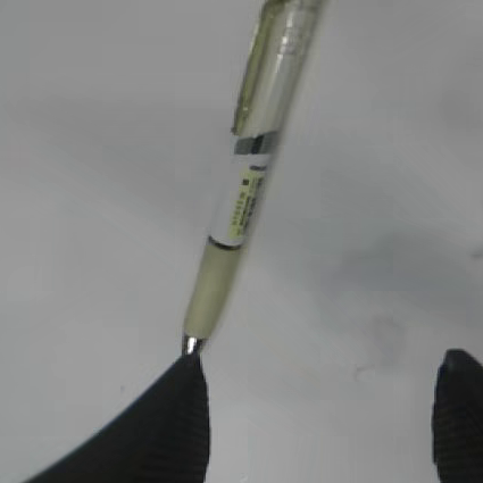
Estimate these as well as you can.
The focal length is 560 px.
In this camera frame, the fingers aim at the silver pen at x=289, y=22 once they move up.
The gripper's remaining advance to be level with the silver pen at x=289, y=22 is 7 centimeters.
